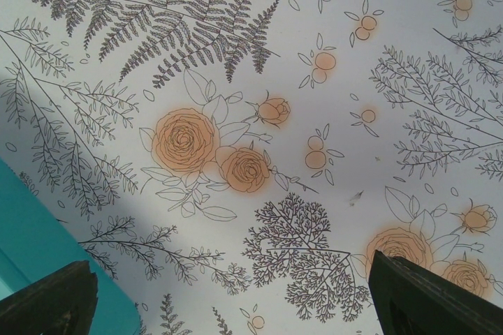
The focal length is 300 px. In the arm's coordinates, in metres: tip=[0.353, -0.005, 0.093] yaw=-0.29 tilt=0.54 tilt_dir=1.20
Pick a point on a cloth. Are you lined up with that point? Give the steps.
Cloth: pixel (286, 175)
Spot straight below the gripper: (234, 240)
Gap right in the image: about 0.031 m
Gap up in the image: about 0.037 m
Image right, in the arm's axes = (cos(yaw), sin(yaw)) = (cos(-0.29), sin(-0.29)) = (0.958, -0.286)
Image up, in the arm's axes = (-sin(yaw), cos(yaw)) = (0.286, 0.958)
Move = gap right * image right + gap up * image up = 0.031 * (0.958, -0.286) + 0.037 * (0.286, 0.958) = (0.040, 0.027) m
New position = tip + move = (0.353, -0.005) + (0.040, 0.027) = (0.393, 0.022) m
Length of the move = sqrt(0.040^2 + 0.027^2) = 0.048 m
Lined up (within 0.02 m)? 0.048 >= 0.02, so no
